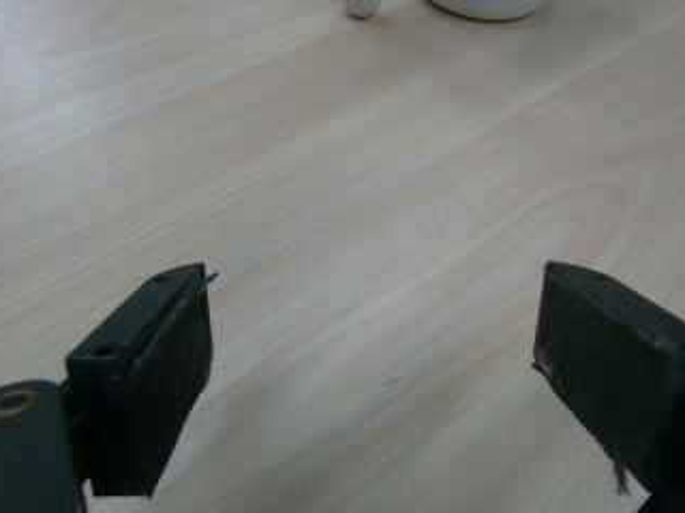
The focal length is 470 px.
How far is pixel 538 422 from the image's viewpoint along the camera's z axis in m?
0.12

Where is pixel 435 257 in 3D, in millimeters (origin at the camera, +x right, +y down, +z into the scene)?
(29, 0, 145)

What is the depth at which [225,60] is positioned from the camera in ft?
0.62

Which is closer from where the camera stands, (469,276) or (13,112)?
(469,276)

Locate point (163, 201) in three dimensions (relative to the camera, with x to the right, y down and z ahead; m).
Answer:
(-0.058, -0.018, 0.150)

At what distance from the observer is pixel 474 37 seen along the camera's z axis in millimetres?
207

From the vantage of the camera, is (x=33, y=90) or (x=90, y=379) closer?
(x=90, y=379)

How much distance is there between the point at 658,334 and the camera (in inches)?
2.69

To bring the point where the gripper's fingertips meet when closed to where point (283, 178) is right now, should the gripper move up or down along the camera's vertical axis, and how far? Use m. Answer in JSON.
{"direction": "up", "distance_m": 0.034}

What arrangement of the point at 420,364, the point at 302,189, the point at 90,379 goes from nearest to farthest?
1. the point at 90,379
2. the point at 420,364
3. the point at 302,189

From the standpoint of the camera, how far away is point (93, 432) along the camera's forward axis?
62 millimetres

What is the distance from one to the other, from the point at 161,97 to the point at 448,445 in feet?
0.51

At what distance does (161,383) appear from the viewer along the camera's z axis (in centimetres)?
7.1

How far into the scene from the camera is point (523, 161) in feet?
0.55

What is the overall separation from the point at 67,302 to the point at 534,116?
17.5cm

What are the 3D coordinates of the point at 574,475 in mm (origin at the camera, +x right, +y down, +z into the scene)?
(57, 54, 114)

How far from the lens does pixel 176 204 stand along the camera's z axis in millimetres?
150

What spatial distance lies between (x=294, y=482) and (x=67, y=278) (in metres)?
0.09

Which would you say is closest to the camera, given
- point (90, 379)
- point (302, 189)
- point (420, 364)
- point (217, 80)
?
point (90, 379)

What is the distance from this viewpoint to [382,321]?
5.22 inches

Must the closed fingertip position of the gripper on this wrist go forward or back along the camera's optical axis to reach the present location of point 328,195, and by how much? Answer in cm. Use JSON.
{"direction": "forward", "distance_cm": 4.2}

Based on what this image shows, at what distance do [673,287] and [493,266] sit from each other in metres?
0.06

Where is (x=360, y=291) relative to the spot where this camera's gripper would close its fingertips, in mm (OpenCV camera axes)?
(-3, 3, 24)

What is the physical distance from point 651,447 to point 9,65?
0.24 meters

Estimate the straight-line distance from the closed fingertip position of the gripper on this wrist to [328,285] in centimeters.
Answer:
2.7

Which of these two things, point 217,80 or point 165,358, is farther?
point 217,80

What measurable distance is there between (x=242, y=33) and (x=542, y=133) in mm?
132
